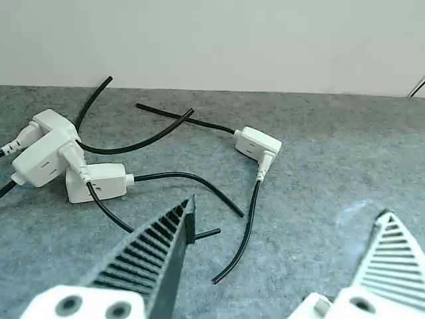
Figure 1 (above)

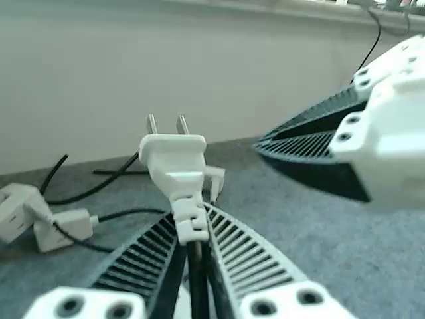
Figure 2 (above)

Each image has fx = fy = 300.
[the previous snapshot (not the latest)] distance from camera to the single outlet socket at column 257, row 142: 34.3 cm
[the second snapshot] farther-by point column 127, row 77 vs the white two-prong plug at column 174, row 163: 31.8 cm
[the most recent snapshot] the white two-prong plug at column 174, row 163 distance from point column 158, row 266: 4.5 cm
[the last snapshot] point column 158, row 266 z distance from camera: 9.1 cm
